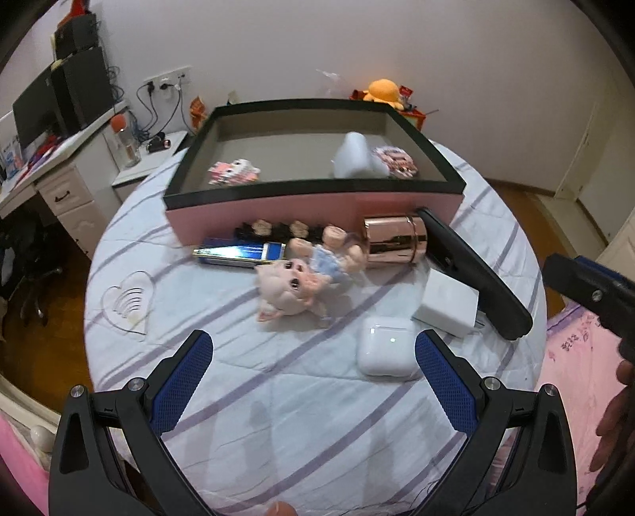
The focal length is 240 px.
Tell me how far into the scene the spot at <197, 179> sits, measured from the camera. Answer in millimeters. Maybe 246 millimeters.
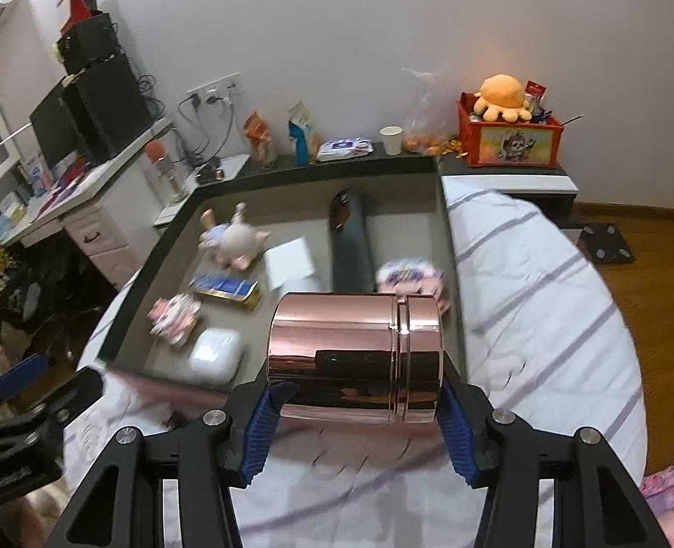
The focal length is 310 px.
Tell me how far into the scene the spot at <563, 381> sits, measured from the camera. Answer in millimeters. Maybe 165 millimeters.
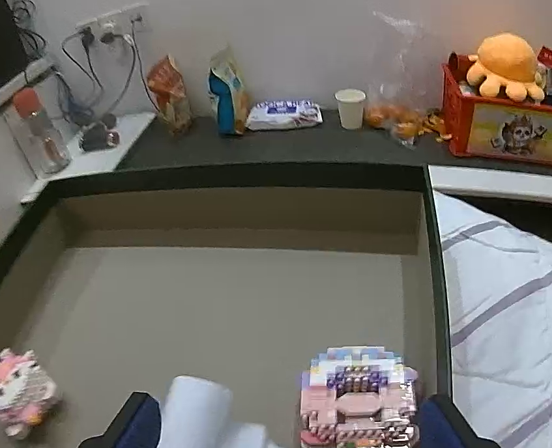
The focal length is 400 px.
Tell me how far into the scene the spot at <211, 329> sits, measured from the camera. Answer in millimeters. Maybe 225 millimeters.
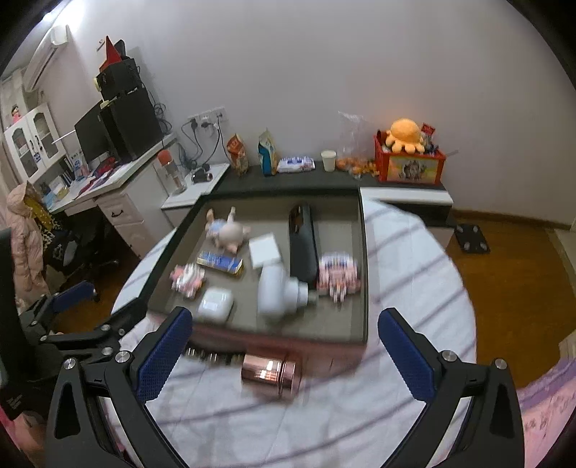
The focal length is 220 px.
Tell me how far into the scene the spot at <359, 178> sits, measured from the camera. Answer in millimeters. Maybe 974 millimeters.
